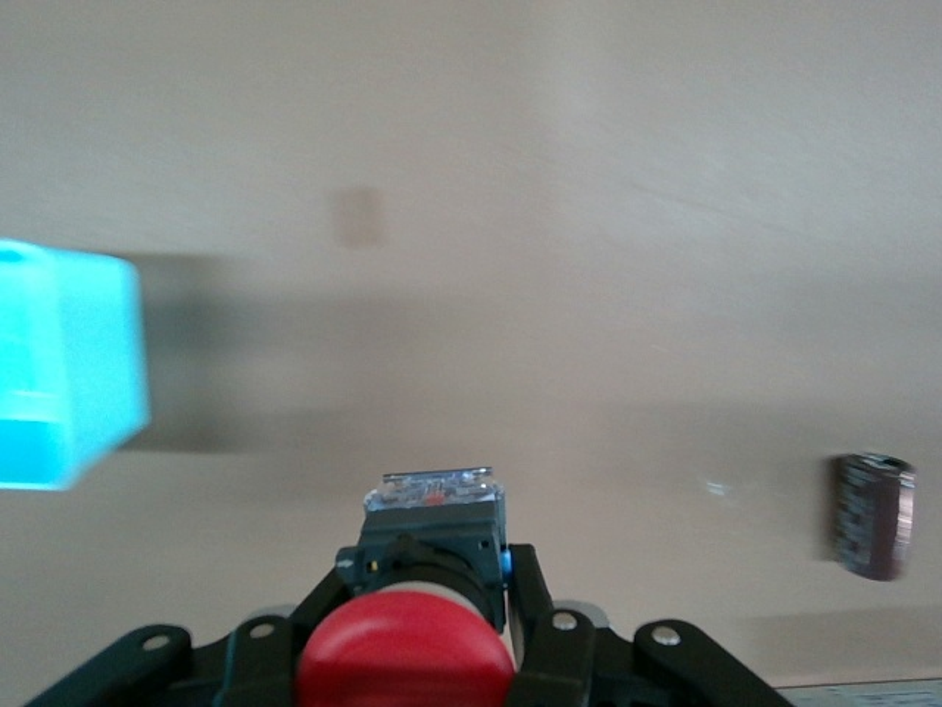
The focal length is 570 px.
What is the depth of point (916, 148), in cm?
28.2
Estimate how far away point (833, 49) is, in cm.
27.4
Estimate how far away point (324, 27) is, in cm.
27.8
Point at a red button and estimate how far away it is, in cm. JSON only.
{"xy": [405, 657], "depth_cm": 9.6}
